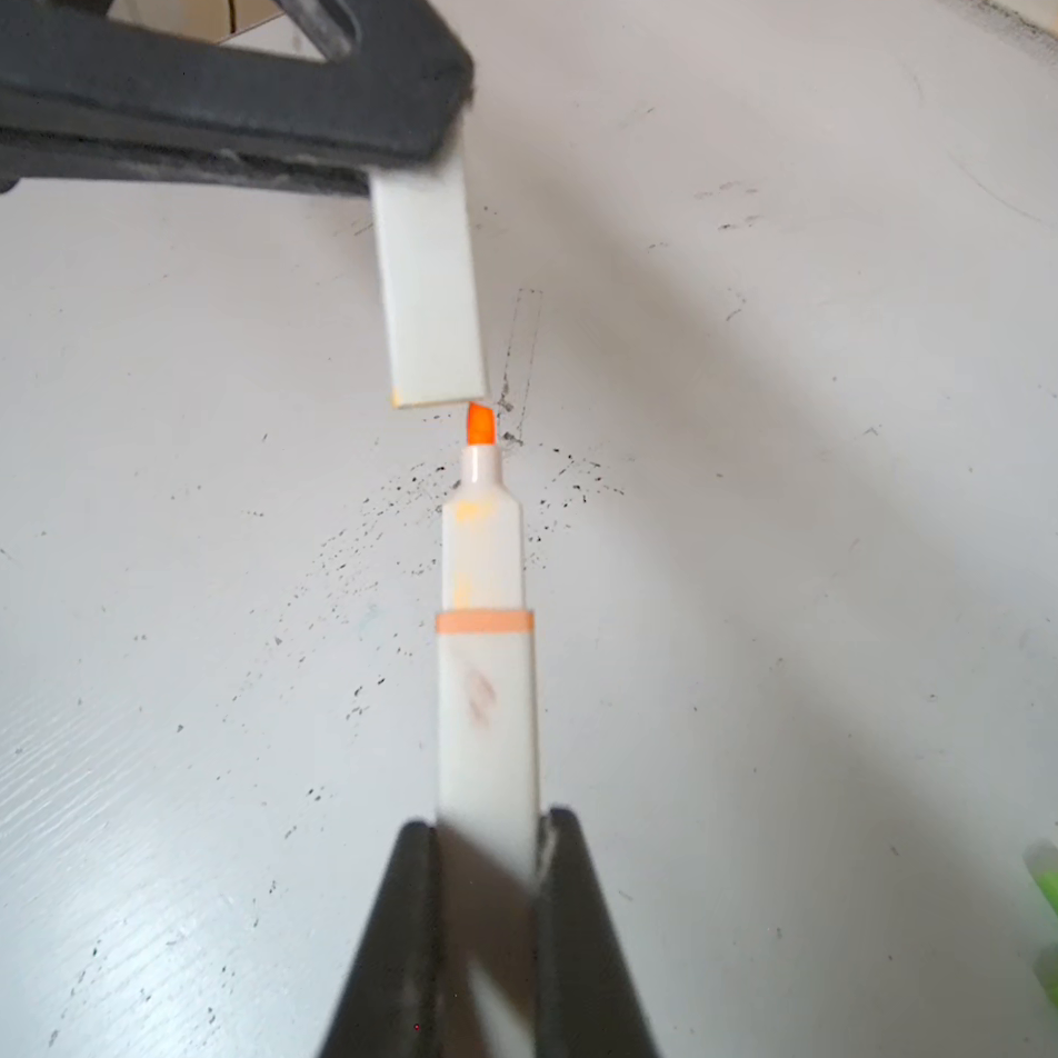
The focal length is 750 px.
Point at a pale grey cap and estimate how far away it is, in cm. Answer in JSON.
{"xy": [430, 297], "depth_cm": 10.1}
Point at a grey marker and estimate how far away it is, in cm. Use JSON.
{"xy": [486, 667], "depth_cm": 8.9}
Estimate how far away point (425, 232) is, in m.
0.10
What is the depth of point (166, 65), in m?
0.09
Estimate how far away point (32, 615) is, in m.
0.30
